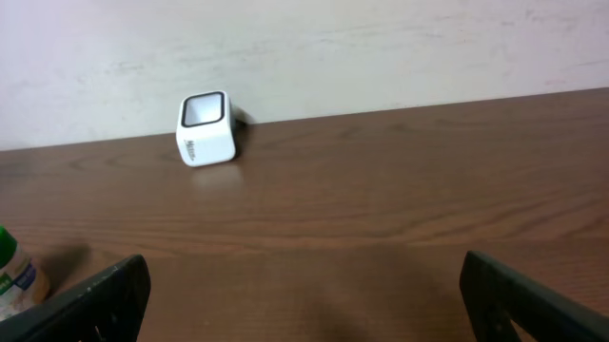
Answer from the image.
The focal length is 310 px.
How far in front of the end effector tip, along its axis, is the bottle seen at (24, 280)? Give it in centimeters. 15.9 cm
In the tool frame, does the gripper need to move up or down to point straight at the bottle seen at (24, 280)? down
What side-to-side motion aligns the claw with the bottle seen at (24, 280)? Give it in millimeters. left: 279 mm
